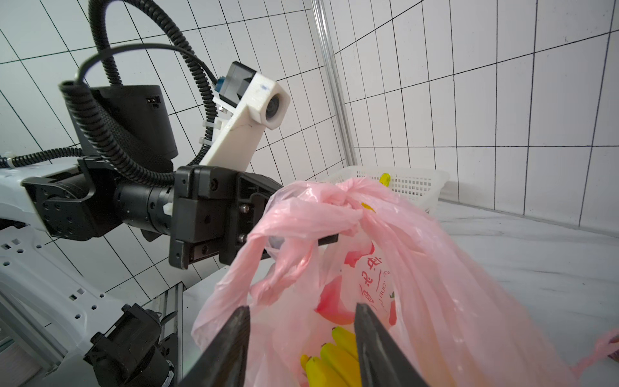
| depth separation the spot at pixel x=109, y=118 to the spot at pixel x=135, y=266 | 44.1 centimetres |
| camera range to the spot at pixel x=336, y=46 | 76.2 centimetres |
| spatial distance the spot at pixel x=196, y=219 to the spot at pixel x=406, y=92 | 65.9 centimetres |
